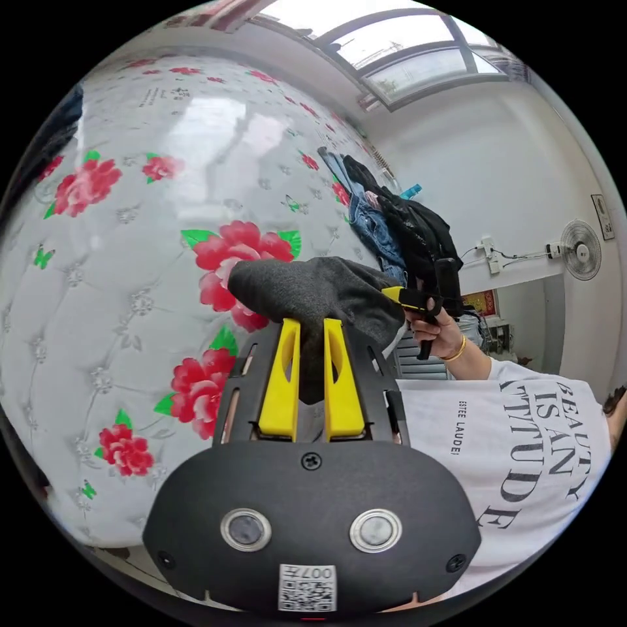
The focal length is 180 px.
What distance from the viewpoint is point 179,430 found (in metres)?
0.174

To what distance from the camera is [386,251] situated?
0.646 meters

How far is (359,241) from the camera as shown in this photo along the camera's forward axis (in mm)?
579

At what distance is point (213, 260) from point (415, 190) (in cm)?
174.9

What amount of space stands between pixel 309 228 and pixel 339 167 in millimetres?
500

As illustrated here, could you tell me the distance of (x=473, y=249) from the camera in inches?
46.45

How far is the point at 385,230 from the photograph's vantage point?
0.665 meters

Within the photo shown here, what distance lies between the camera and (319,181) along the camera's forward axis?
0.499 m

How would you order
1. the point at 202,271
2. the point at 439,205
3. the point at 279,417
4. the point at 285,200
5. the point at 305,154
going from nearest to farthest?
1. the point at 279,417
2. the point at 202,271
3. the point at 285,200
4. the point at 305,154
5. the point at 439,205

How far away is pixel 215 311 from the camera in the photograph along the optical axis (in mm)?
241

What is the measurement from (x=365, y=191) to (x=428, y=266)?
0.449 meters

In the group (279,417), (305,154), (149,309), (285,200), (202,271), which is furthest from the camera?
(305,154)

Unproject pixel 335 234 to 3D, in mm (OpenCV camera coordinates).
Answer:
(58, -235, 485)

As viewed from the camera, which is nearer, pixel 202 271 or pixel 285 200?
pixel 202 271

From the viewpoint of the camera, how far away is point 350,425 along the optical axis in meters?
0.062

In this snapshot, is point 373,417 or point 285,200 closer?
point 373,417

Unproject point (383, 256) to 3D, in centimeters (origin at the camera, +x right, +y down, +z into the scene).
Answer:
(26.1, -23.4, 64.5)

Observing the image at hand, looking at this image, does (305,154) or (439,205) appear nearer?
(305,154)

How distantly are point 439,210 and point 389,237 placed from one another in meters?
1.192

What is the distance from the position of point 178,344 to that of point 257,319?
0.406ft

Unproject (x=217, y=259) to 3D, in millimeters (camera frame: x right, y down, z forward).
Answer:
(-150, -90, 252)

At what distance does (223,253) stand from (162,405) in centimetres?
23.7

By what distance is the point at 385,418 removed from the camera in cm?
6.3
